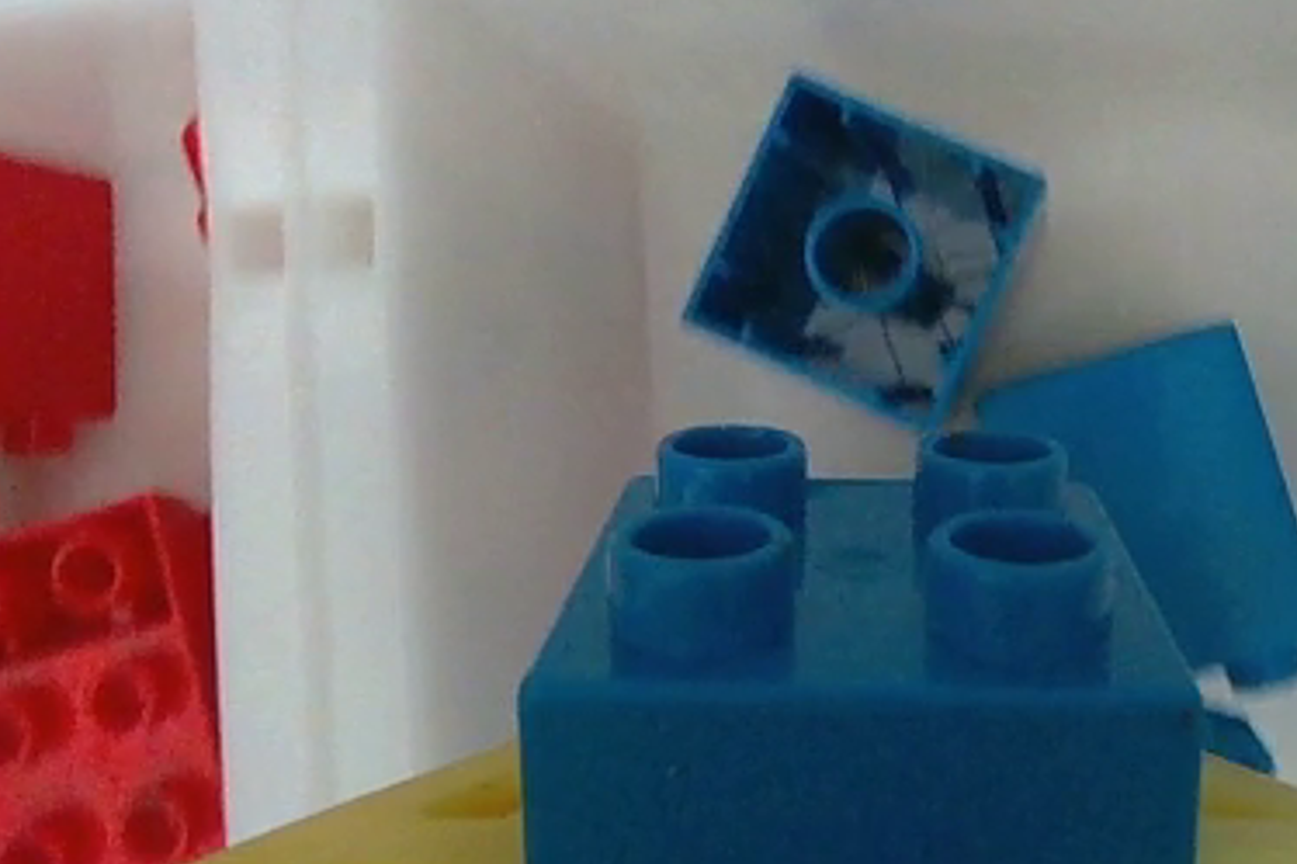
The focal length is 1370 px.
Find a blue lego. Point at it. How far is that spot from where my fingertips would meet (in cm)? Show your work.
Where the fingertips would meet: pixel (852, 806), depth ≈ 9.4 cm
Blue lego: pixel (875, 234), depth ≈ 16.0 cm
Forward = object depth - fingertip depth = 16.0 - 9.4 = 6.6 cm
Right of the fingertips ≈ 0.4 cm
Down from the fingertips ≈ -4.4 cm
Total distance = √(forward² + right² + down²) = √(6.6² + 0.4² + (-4.4)²) = 7.9 cm
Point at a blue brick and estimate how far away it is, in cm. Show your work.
Location: (1160, 425)
Edge pixels: (1102, 359), (1205, 668)
Span in pixels = √((1205 - 1102)² + (668 - 359)²) = 326 px
Actual span ≈ 3.7 cm
Distance from the camera = focal length · actual span / span in pixels = 1370 · 3.7 / 326 = 15.5 cm
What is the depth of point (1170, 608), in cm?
15.4
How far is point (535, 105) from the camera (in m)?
0.160
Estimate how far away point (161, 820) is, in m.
0.165
